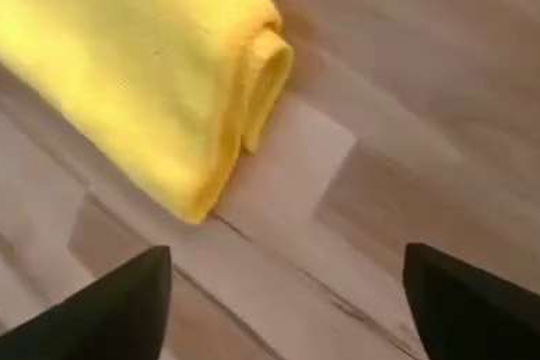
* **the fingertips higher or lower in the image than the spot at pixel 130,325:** higher
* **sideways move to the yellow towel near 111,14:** left 2.4 inches
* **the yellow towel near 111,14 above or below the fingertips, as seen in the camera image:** above
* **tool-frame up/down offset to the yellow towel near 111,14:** up 2.2 inches
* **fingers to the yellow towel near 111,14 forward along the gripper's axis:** 3.2 inches
